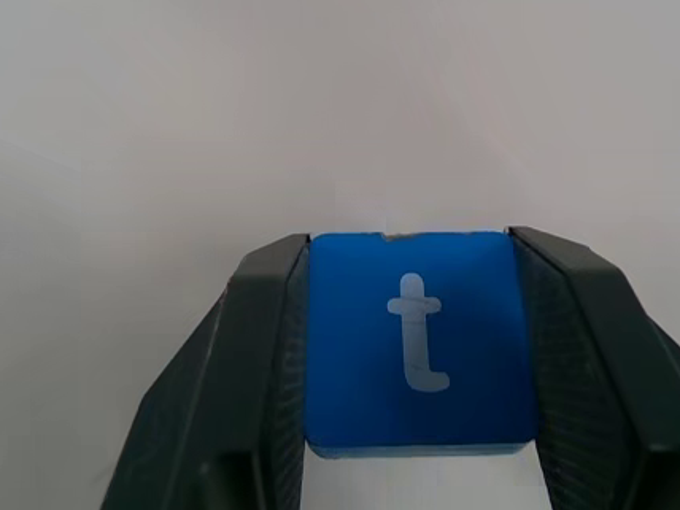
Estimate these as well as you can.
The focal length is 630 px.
### Compare point (606,367) with point (491,437): which one is closer to the camera?
point (606,367)

### Compare point (277,482) with point (423,404): which one is closer to the camera?
point (277,482)

### Compare point (388,267) with point (569,361): which one is closer to the camera?
point (569,361)

### In this picture, how far from the camera is point (561,370)? Answer in inches. Round it.
3 in

